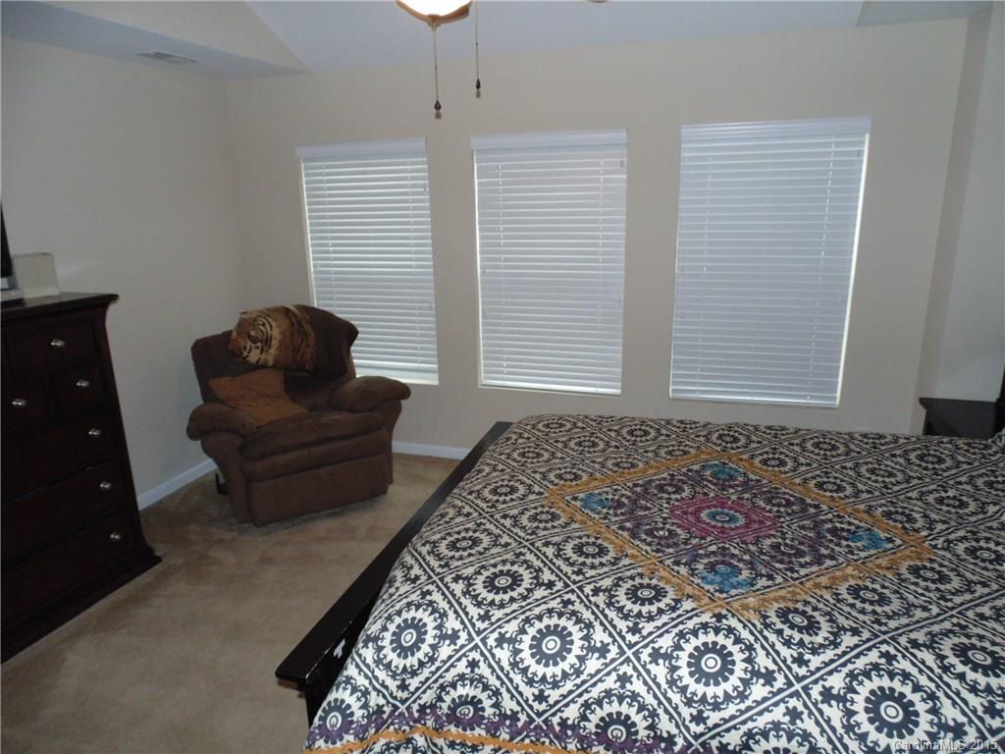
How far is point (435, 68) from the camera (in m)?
1.980
